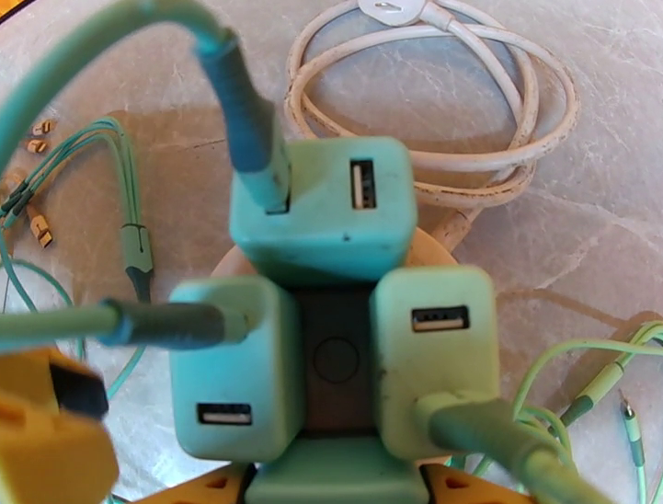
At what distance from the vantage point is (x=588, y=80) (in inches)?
6.16

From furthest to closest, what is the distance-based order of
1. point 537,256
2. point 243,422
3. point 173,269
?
point 173,269 > point 537,256 > point 243,422

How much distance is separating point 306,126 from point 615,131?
0.158m

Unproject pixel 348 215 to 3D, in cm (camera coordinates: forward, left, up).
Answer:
(7.9, -0.4, 0.7)

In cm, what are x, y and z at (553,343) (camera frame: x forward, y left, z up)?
(13.7, -9.2, -3.6)

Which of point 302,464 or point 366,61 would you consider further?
point 366,61

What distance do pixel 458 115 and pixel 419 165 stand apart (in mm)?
39

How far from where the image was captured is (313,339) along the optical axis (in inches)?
4.14

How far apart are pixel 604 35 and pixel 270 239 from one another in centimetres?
24.2

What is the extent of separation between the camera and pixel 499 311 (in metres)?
0.143

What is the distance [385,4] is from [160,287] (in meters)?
0.183

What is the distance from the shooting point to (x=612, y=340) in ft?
0.428

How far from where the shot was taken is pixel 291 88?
170 mm

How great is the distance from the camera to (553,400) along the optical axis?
0.433ft

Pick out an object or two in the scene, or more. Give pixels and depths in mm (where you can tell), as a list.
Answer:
- coiled white cord [472,161]
- teal square charger plug [325,474]: 72 mm
- grey marbled table [600,207]: 144 mm

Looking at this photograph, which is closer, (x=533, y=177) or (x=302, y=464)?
(x=302, y=464)

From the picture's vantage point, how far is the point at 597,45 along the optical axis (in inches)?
6.30

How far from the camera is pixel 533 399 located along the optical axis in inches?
5.26
